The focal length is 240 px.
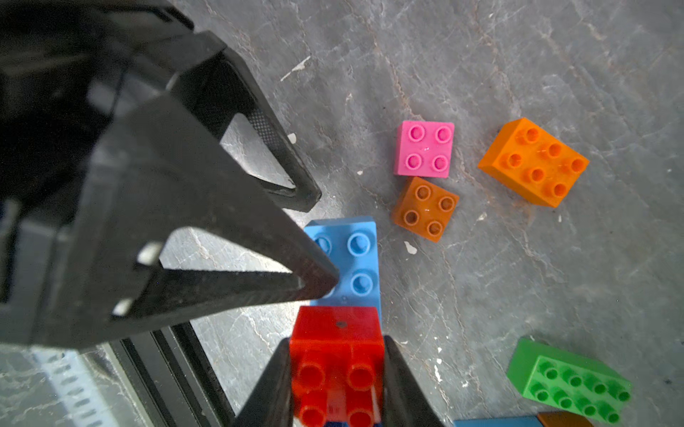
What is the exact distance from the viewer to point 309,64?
0.547ft

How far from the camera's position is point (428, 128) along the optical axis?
14.9 cm

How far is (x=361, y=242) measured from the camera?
0.10m

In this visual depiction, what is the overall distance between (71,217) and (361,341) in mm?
78

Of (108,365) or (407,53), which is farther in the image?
(108,365)

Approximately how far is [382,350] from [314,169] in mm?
124

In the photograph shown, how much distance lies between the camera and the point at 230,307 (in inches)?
3.28

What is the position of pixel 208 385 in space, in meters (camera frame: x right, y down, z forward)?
(-0.110, 0.140, 0.208)

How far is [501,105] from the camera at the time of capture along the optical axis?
162 millimetres

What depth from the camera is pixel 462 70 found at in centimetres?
16.1

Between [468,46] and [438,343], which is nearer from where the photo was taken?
[468,46]

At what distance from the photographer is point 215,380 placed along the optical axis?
21.1cm

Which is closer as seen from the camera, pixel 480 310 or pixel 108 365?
pixel 480 310

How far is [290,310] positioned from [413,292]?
0.316 feet

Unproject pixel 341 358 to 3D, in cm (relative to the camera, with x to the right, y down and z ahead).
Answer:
(0.2, 4.5, 7.9)

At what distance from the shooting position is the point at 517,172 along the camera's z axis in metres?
0.15

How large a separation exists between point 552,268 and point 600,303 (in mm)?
43
